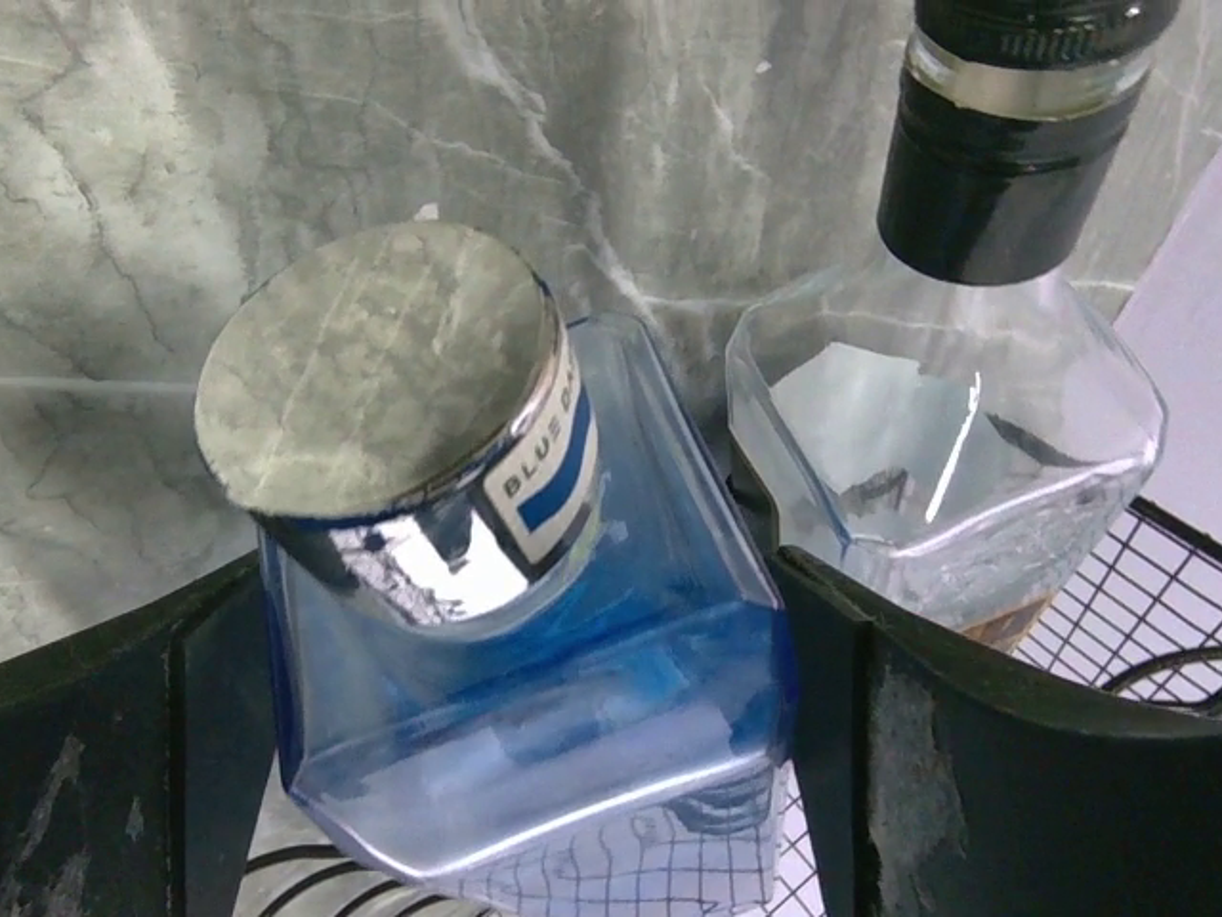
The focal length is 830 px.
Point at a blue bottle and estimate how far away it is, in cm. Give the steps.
Pixel: (529, 629)
Edges: (272, 640), (737, 523)
Span in pixels = sqrt((737 - 272)^2 + (640 - 523)^2) = 479 px
Actual span: about 6.0 cm
Distance from the camera = focal length * actual span / span in pixels = 830 * 6.0 / 479 = 10.4 cm
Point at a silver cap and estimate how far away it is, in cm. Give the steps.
Pixel: (396, 419)
Edges: (290, 554), (548, 296)
Span in pixels = sqrt((548 - 290)^2 + (554 - 296)^2) = 365 px
Actual span: about 3.4 cm
Distance from the camera = focal length * actual span / span in pixels = 830 * 3.4 / 365 = 7.7 cm
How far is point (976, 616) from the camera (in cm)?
18.4
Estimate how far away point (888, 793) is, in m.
0.09
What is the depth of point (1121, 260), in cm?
34.6
